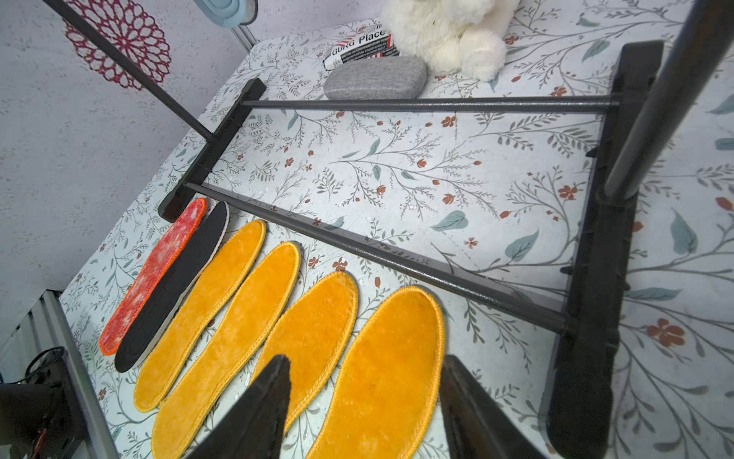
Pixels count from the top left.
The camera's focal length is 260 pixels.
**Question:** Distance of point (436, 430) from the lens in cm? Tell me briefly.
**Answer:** The depth is 18.7 cm.

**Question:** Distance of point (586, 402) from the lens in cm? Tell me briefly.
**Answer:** The depth is 14.4 cm.

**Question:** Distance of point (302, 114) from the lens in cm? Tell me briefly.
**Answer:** The depth is 44.7 cm.

